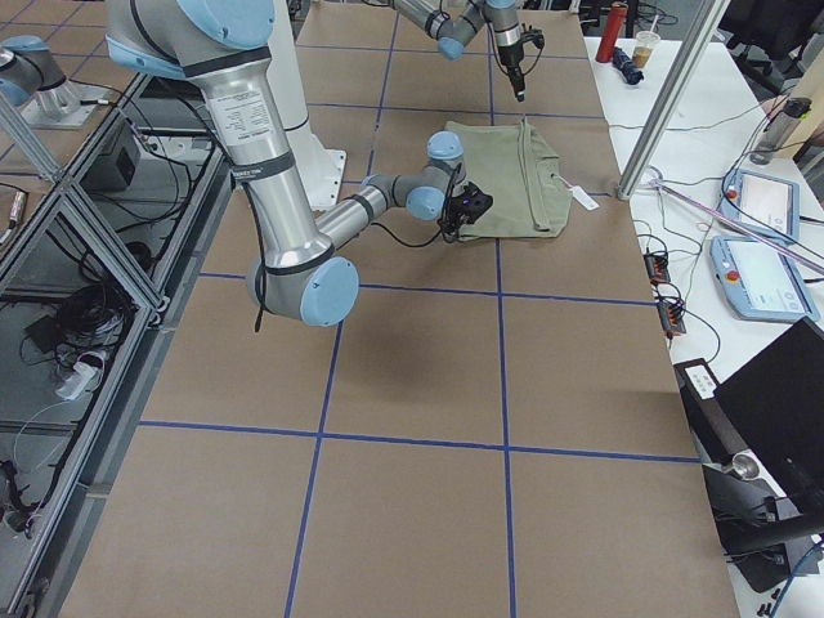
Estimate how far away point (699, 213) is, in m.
1.556
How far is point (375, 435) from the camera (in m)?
1.021
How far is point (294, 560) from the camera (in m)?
0.885
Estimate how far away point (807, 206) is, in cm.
157.7
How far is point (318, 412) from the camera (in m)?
1.049
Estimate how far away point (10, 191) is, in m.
1.479
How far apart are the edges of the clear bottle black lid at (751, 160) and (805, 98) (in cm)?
22.8
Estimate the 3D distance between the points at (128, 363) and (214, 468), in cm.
121.2
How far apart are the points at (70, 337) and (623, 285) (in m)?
2.098
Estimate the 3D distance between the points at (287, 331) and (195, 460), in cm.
34.4
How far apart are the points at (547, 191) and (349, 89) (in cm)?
85.6
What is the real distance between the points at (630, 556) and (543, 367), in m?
0.406
